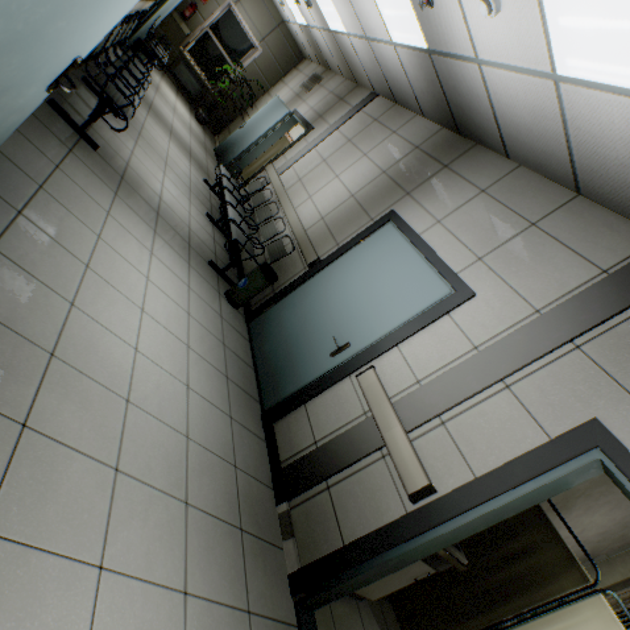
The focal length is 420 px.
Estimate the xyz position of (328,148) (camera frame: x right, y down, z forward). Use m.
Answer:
(0.21, -2.73, 7.33)

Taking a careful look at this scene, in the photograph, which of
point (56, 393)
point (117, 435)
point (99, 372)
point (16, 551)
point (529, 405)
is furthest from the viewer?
point (529, 405)

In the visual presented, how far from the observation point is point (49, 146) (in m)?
3.59

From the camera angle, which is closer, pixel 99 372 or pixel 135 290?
pixel 99 372

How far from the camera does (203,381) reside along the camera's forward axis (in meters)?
3.42

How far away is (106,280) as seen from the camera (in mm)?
3086

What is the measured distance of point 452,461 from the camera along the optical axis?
2.72 metres

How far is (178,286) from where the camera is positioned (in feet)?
13.6

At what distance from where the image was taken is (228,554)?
240 centimetres

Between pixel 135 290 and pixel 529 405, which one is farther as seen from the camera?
pixel 135 290

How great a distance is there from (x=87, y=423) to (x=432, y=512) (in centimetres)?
207

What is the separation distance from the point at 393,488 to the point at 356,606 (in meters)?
1.36

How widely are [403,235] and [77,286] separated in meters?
3.17

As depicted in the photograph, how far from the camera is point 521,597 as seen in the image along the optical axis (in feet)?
10.4

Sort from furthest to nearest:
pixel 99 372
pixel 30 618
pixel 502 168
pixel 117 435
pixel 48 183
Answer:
1. pixel 502 168
2. pixel 48 183
3. pixel 99 372
4. pixel 117 435
5. pixel 30 618

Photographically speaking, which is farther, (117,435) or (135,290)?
(135,290)

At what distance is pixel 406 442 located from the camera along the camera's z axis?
9.63 ft

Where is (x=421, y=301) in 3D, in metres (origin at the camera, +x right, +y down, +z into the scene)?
(0.93, -0.10, 3.81)

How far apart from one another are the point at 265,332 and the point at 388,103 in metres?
4.50

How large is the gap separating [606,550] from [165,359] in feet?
20.7

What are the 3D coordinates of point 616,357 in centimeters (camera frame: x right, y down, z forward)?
(181, 27, 261)

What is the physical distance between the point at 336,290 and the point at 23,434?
10.9ft

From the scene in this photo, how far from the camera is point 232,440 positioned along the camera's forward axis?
3.24 m
